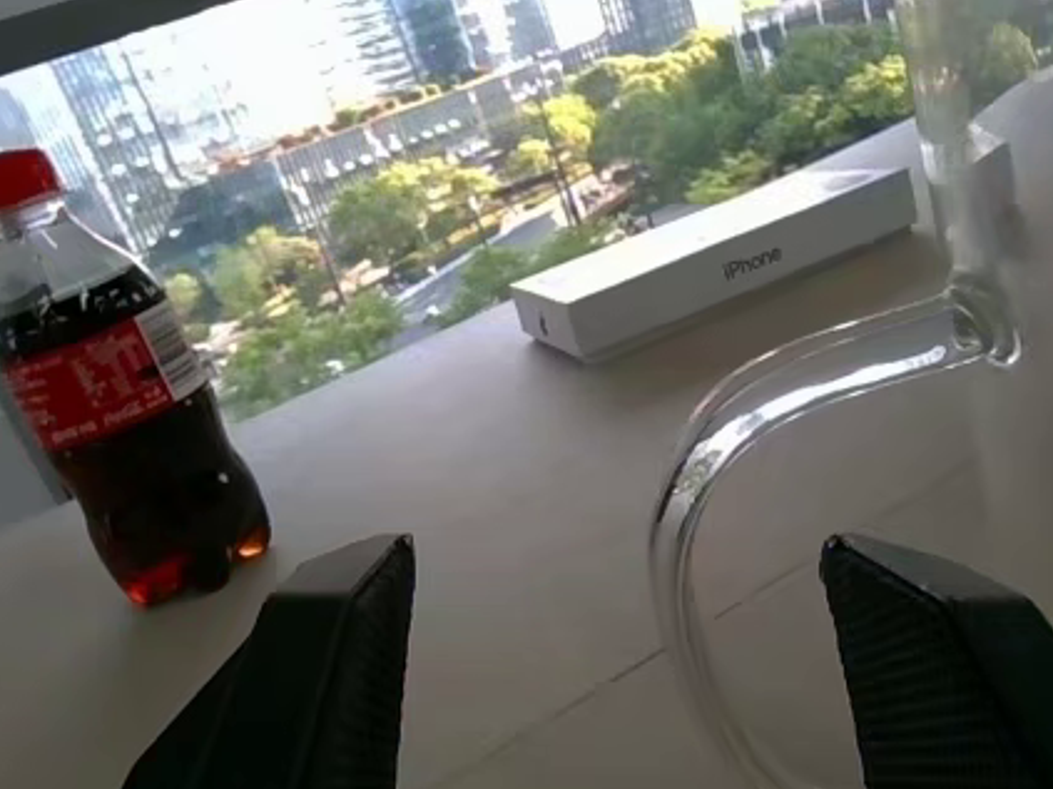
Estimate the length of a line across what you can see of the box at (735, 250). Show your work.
Physical span: about 20.8 cm
Opposite edges: (530, 332), (909, 182)
Apparent span = sqrt((909 - 530)^2 + (332 - 182)^2) = 408 px
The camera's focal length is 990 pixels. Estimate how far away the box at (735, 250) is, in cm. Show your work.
Depth = focal length * physical span / apparent span = 990 * 20.8 / 408 = 50.5 cm
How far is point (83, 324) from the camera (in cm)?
33.1
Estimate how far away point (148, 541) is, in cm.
36.0
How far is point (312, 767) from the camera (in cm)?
6.3
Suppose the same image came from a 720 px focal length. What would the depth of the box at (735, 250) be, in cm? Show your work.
Depth = focal length * physical span / apparent span = 720 * 20.8 / 408 = 36.7 cm
